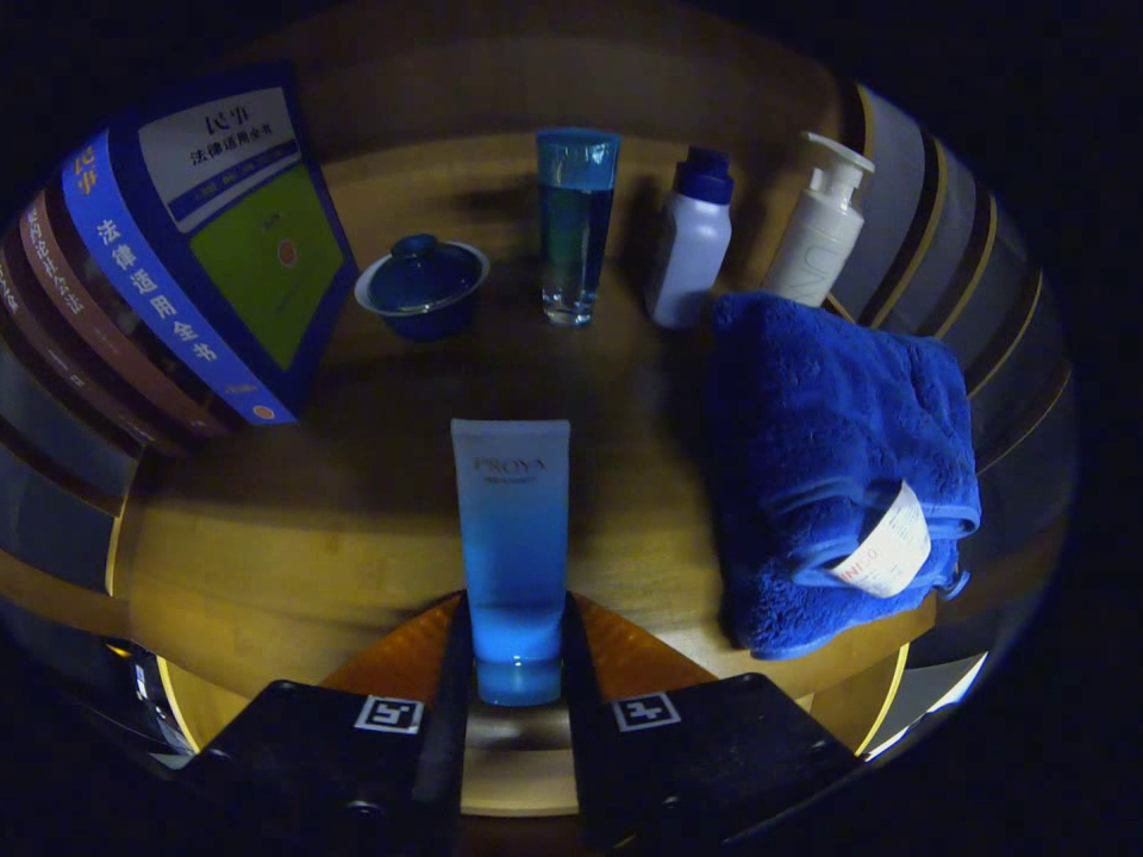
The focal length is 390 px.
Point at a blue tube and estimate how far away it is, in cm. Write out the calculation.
Pixel: (512, 549)
Endpoints: (464, 563), (566, 563)
Apparent span = 566 − 464 = 102 px
Real span ≈ 3.0 cm
Distance = focal length × real span / apparent span = 390 × 3.0 / 102 = 11.5 cm
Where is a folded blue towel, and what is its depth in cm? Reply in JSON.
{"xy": [831, 463], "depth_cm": 9.3}
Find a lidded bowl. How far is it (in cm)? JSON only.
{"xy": [423, 283], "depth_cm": 19.5}
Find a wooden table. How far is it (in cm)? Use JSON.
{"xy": [283, 560], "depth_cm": 17.1}
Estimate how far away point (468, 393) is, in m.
0.215
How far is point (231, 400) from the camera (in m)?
0.188
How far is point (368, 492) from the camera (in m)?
0.188
